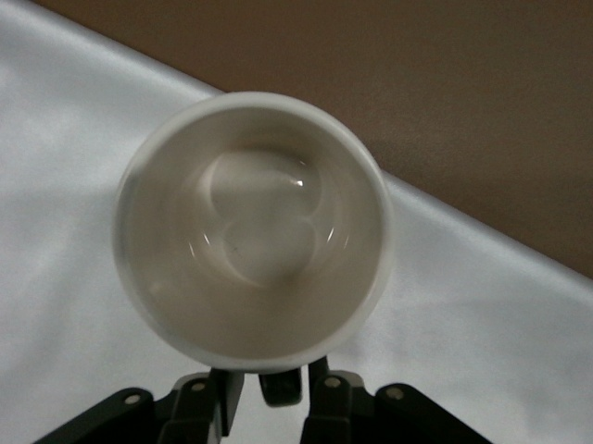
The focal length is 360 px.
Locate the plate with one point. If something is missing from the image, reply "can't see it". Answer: can't see it
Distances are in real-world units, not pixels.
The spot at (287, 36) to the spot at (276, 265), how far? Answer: Around 12.2 centimetres
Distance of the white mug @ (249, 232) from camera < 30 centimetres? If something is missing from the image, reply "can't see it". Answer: Yes
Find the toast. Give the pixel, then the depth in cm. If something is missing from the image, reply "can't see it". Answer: can't see it
